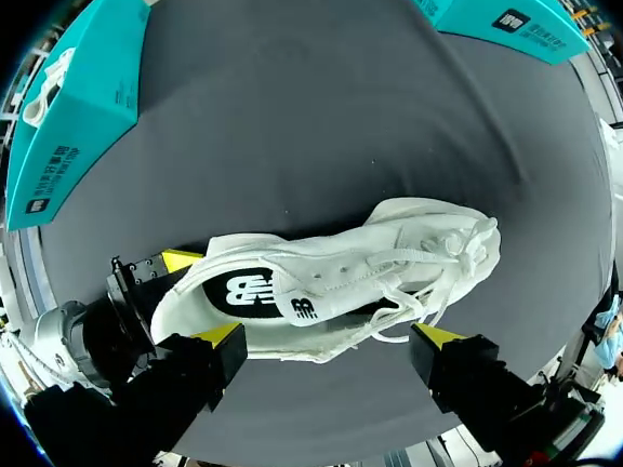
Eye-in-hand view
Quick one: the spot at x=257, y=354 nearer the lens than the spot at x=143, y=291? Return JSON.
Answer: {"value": true}
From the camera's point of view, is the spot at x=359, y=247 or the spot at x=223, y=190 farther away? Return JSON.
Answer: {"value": "spot at x=223, y=190"}
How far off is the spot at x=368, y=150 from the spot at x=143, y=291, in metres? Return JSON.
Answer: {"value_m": 0.303}
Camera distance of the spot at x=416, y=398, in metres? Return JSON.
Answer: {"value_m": 0.237}
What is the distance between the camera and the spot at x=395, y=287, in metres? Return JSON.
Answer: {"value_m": 0.135}
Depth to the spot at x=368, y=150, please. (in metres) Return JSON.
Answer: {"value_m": 0.199}
